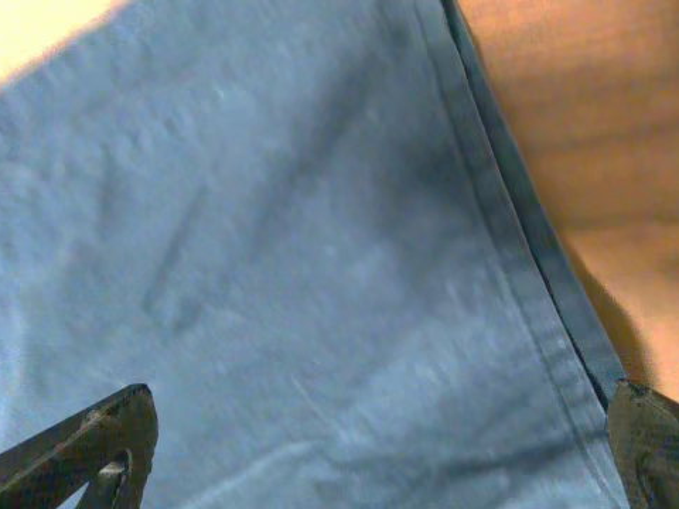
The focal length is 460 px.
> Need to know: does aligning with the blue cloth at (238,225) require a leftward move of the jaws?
Yes.
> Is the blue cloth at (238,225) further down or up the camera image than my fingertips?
Up.
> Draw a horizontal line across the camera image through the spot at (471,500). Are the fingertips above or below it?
Above.
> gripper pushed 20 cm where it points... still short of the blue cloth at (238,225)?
No.
